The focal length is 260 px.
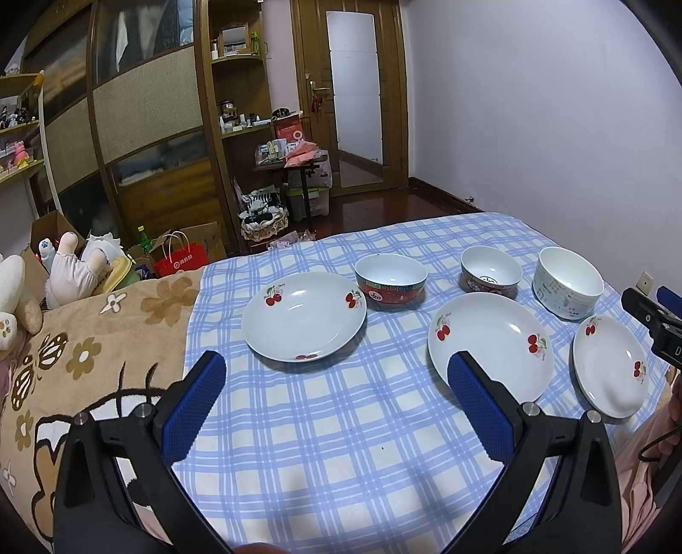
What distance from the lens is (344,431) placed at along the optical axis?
9.83 inches

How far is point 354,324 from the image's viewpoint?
1.214 ft

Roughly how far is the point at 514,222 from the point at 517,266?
1.221 feet

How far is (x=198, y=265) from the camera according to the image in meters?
1.003

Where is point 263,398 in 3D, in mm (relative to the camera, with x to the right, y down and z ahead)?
(-91, 147, 289)

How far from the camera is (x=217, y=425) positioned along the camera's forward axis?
0.258m

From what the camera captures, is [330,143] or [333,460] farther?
[330,143]

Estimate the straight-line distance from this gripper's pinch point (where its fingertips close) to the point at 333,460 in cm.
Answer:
18.0

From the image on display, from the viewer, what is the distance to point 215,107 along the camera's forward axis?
3.311 feet

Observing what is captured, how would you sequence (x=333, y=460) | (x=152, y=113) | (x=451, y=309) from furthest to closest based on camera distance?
(x=152, y=113), (x=451, y=309), (x=333, y=460)

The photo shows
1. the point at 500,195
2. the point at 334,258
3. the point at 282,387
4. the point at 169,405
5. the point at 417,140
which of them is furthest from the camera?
the point at 417,140

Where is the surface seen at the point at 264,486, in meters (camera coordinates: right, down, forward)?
(-0.076, 0.214, 0.199)

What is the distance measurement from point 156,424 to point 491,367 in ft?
1.153

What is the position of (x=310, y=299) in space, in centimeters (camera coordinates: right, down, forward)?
(-4.6, 3.6, 43.3)

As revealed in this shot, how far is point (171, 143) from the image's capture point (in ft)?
3.625

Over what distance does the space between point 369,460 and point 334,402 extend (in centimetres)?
8.2

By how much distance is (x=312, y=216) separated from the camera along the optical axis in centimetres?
180.8

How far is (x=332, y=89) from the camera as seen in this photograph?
163.9 cm

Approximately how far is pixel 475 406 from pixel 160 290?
1.987 feet

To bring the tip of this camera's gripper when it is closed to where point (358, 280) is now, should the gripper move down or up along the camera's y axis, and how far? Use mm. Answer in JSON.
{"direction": "up", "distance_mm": 31}

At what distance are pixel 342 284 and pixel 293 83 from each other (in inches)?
71.45

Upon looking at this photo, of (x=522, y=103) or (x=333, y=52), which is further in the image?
(x=333, y=52)

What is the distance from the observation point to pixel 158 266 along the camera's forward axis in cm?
90.2

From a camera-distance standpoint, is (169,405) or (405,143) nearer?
(169,405)

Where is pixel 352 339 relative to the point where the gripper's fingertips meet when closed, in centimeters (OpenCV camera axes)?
(2.1, 5.1, 22.9)

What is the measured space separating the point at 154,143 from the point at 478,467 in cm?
162.2

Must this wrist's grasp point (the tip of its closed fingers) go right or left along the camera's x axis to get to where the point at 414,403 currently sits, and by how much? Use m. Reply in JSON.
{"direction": "right", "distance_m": 0.089}
